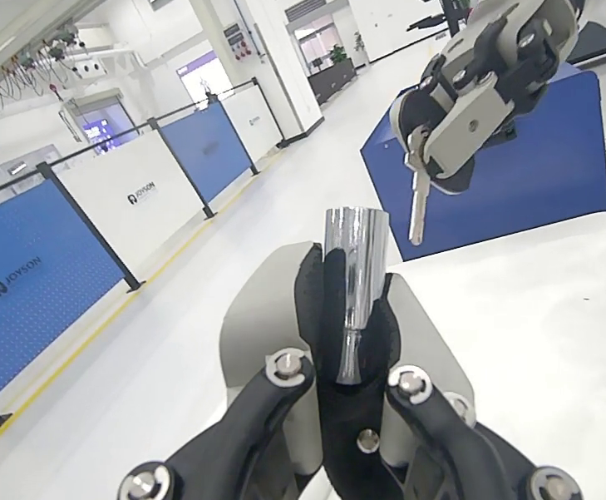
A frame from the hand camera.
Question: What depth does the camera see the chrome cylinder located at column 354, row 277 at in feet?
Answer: 0.4

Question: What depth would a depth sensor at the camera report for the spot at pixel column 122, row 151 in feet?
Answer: 13.2

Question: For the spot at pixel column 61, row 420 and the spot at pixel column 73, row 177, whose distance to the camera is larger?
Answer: spot at pixel column 73, row 177

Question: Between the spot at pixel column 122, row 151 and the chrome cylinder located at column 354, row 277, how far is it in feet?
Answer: 14.4

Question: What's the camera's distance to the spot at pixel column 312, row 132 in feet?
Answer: 22.4

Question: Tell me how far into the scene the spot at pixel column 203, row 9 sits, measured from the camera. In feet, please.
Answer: 17.8

